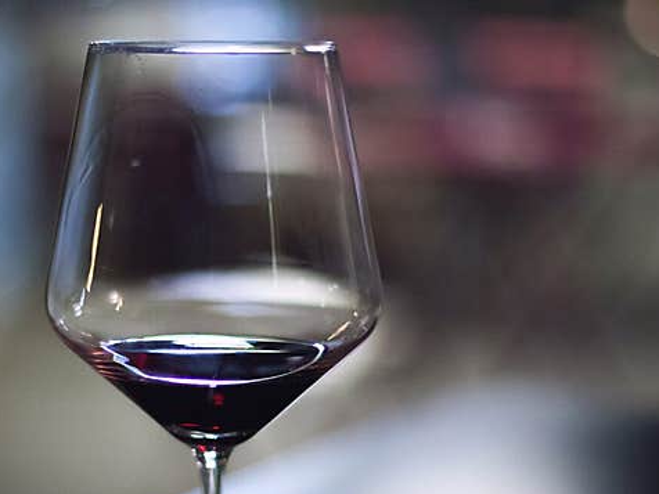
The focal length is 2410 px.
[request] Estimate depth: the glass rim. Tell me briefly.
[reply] Along the camera's viewing axis, the glass rim is 747 mm out.
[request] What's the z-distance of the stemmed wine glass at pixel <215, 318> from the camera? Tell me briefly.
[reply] The stemmed wine glass at pixel <215, 318> has a depth from the camera of 779 mm.
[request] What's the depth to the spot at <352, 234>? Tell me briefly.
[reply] The range from the camera to the spot at <352, 234> is 765 mm.
